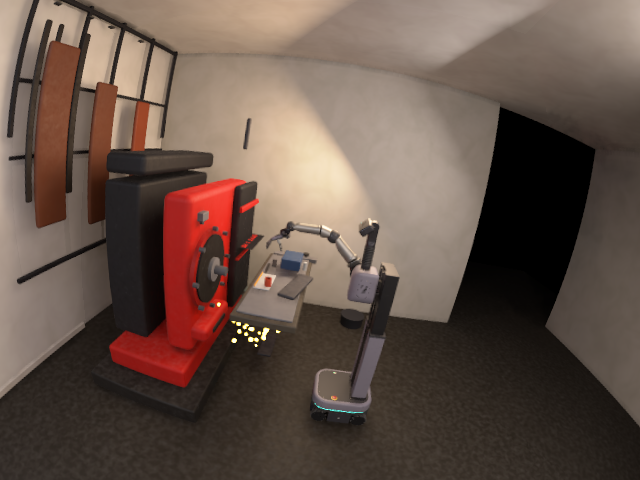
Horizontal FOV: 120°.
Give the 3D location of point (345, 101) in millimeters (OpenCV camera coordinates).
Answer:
(290, -1576, 3215)

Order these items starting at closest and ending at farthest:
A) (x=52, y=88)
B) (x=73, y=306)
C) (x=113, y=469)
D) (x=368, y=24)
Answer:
(x=113, y=469) → (x=52, y=88) → (x=368, y=24) → (x=73, y=306)

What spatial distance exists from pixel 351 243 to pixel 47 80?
11.332 feet

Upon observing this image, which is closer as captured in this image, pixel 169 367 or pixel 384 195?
pixel 169 367

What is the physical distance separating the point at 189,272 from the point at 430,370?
248.3 centimetres

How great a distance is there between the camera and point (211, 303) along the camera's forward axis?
2228 millimetres

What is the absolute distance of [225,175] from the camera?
351.9 cm

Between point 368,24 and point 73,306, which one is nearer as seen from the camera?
point 368,24

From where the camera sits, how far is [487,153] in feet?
10.667

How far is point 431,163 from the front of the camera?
10.961 feet

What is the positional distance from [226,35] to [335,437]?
12.195 ft

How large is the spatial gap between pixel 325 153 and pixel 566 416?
3.971 meters

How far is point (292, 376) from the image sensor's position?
8.205 feet

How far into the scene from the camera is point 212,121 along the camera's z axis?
10.983 feet

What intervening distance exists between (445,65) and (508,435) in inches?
136.09

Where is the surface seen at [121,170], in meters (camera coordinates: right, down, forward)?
(-1.348, -0.472, 1.729)

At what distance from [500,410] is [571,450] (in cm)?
87.7

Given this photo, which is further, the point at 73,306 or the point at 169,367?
the point at 73,306

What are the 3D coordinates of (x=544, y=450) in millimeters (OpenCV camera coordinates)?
(1929, 1808, 1659)

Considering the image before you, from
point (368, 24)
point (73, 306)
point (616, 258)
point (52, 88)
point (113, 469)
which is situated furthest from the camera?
point (616, 258)

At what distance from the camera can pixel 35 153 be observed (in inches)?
54.19

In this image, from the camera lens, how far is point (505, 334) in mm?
3669

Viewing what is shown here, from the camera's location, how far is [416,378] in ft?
8.759
